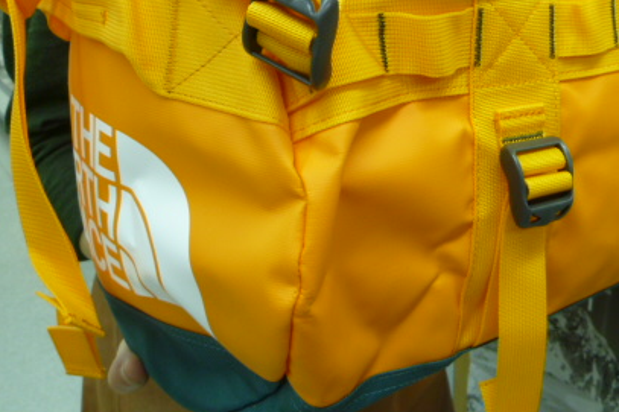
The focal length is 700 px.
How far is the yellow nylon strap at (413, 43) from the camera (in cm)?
43.5
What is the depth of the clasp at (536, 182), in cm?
48.8
